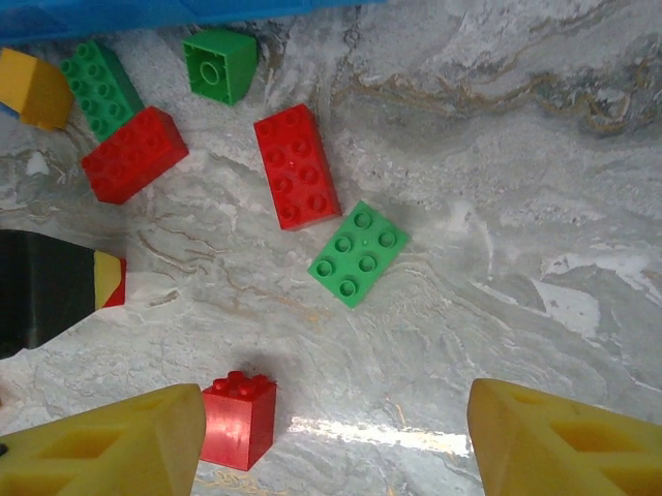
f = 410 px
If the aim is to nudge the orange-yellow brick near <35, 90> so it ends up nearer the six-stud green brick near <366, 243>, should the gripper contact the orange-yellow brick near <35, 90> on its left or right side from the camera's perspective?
Left
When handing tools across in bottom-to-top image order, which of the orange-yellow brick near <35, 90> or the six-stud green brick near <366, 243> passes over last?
The orange-yellow brick
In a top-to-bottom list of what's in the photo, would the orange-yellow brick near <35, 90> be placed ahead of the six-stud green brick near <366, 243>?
Yes
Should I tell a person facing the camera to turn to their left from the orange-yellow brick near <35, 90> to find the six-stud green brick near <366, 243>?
Yes
